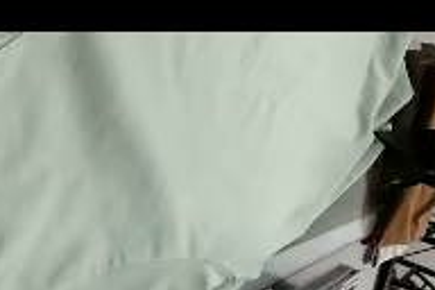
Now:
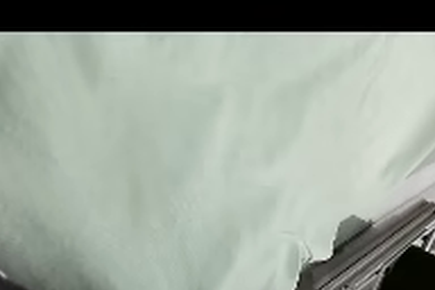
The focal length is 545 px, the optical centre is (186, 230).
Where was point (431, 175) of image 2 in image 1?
[339, 238]
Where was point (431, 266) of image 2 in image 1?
out of view
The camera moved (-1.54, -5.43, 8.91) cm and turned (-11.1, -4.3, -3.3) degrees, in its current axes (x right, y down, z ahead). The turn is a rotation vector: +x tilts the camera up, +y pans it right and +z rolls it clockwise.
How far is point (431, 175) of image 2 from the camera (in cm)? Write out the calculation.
Match in image 1: (339, 238)
Lens distortion: small
Without the rotation = (339, 238) rotated by (11.1, 4.3, 3.3) degrees = (389, 141)
Shift in x = 389 − 431 = -42 px
Pixels from centre = 389 − 186 = 203 px
Depth = (focal length × move right − pixels from centre × move ahead) ÷ shift = (545 × (-1.54) − 203 × 8.91) ÷ (-42) = (-839.3 − 1808.73) ÷ (-42) = -2648.03 ÷ (-42) = 63.0 cm
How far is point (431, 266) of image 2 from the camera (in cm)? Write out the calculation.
Match in image 1: out of view, so can't triangulate
Estimated depth ≈ 61.3 cm
